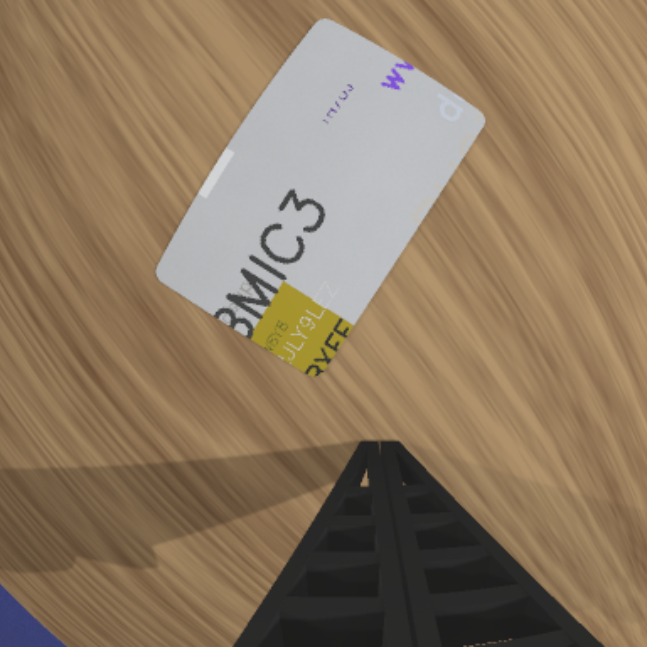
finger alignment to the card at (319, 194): 1.6 cm to the left; 7.0 cm up
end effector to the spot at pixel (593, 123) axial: 0.6 cm
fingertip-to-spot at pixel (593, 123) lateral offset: 6.4 cm to the right
